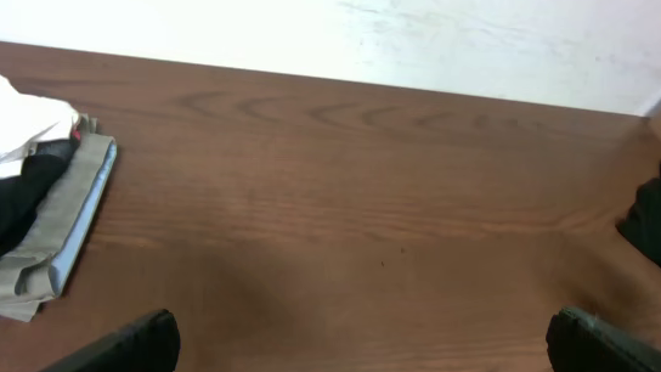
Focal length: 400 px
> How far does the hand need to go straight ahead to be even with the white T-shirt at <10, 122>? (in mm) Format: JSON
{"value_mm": 287}
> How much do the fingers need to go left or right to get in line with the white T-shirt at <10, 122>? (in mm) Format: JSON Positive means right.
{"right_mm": -335}
